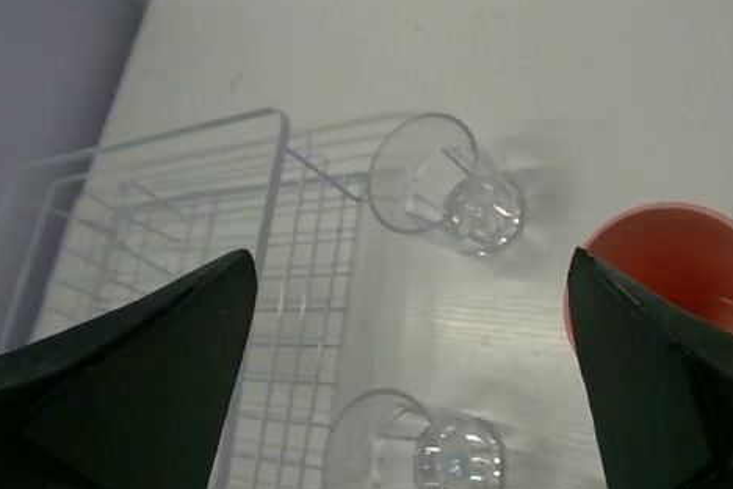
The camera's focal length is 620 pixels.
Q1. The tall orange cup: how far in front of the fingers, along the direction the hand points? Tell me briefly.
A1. Close to 9.2 cm.

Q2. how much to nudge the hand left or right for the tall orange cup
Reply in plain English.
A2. 13.3 cm right to line up with the tall orange cup.

